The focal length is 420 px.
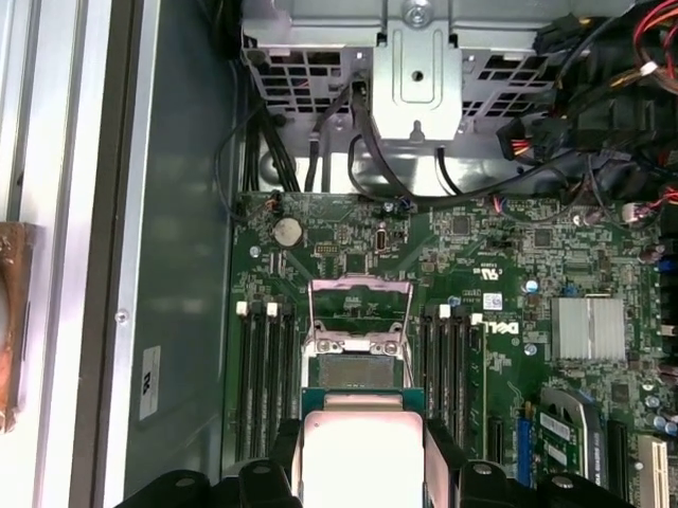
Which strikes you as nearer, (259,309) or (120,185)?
(120,185)

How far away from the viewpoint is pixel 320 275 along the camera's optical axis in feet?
0.977

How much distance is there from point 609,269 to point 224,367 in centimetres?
27.8

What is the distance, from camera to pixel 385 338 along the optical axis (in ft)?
0.940

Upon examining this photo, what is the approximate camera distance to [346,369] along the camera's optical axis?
0.288 m

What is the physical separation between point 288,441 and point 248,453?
178mm

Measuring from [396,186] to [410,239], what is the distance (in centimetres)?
5.1

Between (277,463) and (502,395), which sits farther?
(502,395)

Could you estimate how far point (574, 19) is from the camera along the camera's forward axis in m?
0.215

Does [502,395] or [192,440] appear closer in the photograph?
[192,440]

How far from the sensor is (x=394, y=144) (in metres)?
0.230

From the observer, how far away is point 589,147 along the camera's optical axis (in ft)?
0.808

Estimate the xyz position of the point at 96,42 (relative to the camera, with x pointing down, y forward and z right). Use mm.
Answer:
(-180, 344, -201)

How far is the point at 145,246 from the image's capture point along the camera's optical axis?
0.520 feet

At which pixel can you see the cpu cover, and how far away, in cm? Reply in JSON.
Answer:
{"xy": [359, 302], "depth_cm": 29.5}

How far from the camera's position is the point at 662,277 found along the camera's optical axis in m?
0.289

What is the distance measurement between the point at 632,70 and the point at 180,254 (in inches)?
9.89

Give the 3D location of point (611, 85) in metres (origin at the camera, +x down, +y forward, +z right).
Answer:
(-0.092, 0.218, 0.144)
